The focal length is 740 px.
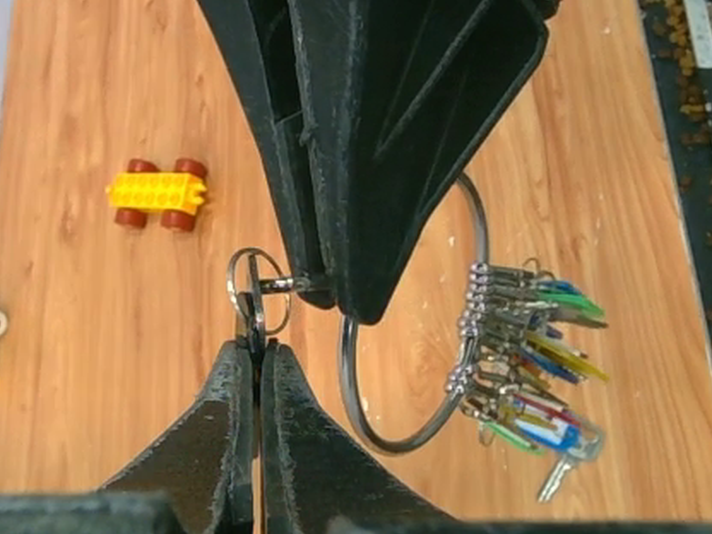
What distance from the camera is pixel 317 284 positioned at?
0.552 feet

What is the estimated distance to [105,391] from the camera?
0.653 meters

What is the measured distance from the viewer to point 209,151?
0.656 meters

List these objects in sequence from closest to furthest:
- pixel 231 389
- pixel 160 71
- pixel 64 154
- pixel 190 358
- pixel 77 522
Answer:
pixel 77 522 → pixel 231 389 → pixel 190 358 → pixel 160 71 → pixel 64 154

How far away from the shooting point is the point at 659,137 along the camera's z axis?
0.462 metres

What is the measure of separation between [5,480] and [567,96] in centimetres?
61.5

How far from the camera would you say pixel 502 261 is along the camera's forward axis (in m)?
0.490

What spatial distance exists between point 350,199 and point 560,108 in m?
0.375

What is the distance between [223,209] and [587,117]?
0.300 m

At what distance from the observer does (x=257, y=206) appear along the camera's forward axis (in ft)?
2.000

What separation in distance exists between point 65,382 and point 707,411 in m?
0.538

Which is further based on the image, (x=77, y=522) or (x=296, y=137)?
(x=296, y=137)

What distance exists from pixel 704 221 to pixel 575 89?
4.55 inches

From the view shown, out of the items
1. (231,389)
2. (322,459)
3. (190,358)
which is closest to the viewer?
(322,459)

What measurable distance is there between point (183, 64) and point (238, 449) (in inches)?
26.43

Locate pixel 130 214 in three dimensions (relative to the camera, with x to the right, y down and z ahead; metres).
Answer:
(-0.208, -0.048, 0.665)

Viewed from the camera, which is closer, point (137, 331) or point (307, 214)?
point (307, 214)

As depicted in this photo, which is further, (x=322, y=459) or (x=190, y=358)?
(x=190, y=358)

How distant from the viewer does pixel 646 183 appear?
45.9 cm

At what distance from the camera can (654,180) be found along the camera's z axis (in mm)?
456

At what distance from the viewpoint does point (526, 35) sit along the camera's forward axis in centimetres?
17.4

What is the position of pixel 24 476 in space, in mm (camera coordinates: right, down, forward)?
(-321, 204, 684)

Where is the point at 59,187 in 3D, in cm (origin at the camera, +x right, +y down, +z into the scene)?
(-32.0, -8.6, 76.5)
